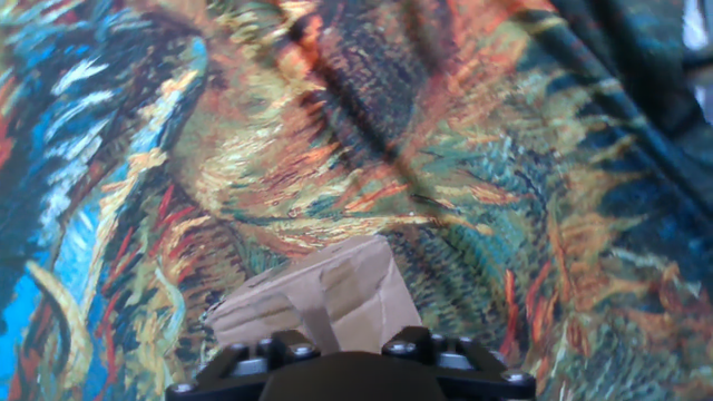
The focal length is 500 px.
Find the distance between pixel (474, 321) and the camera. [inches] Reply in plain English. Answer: The distance from the camera to pixel (474, 321) is 17.5 inches.
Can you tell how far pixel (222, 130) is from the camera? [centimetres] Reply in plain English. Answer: Pixel (222, 130) is at a depth of 42.9 centimetres.
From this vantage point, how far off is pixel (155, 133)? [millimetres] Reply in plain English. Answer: Along the camera's viewing axis, pixel (155, 133) is 423 millimetres out.
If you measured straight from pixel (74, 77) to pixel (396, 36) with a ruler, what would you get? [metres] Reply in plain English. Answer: The real-world distance between pixel (74, 77) and pixel (396, 36) is approximately 0.274 metres.
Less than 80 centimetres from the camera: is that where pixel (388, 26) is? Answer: Yep.
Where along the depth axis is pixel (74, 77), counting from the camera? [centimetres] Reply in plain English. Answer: Relative to the camera, pixel (74, 77) sits at a depth of 41.7 centimetres.
